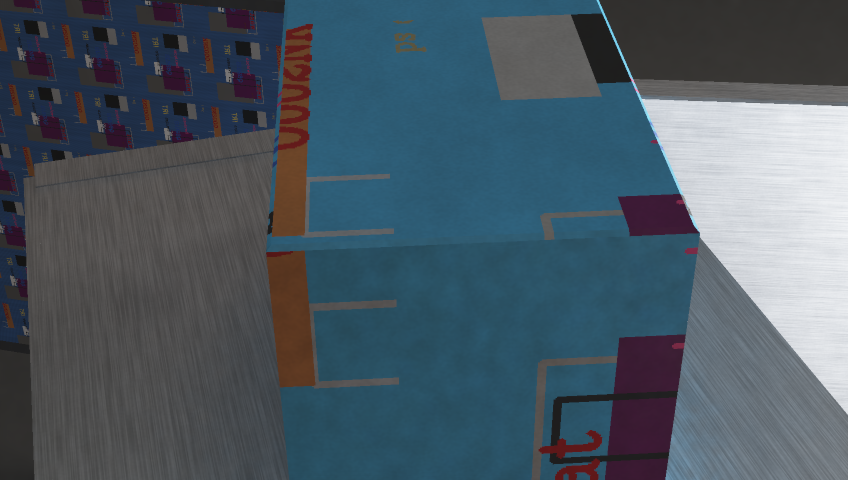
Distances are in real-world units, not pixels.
What is the distance between the spot at (x=77, y=329) and the spot at (x=25, y=362), measured point to point? 38.6 inches
What is the distance between the spot at (x=675, y=118) and the spot at (x=390, y=29), measured point to point? 8.2 inches
What is the distance between the spot at (x=732, y=358) and the spot at (x=770, y=326), measured point to point? 0.7 inches
is the spot at (x=770, y=326) nearer to camera compared to the spot at (x=390, y=29)
Yes or no? no
From this vantage point, how far off is the spot at (x=77, y=329)? 12.8 inches
